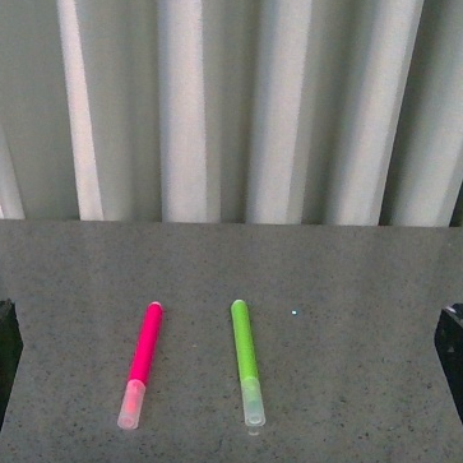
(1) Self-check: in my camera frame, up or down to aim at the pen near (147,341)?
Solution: down
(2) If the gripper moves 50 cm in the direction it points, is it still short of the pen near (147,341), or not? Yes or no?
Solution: no
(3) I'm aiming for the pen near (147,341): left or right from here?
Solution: left
